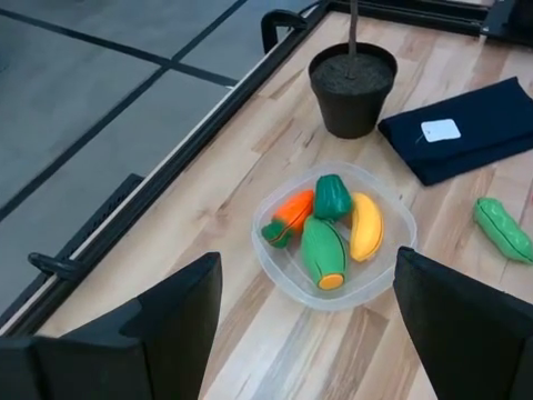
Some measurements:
Operator: From the wrist camera's view, if the gripper slides right, is it moving toward or away from the green pepper @ <496, 222>?
Robot: Toward
Operator: If the arm slides the yellow banana @ <369, 229> to the left in the image, does that move it away from or toward the green pepper @ <496, 222>?
Robot: Away from
Operator: Mirror this picture across its horizontal midline: is the yellow banana @ <369, 229> now left or right of centre?
Robot: Right
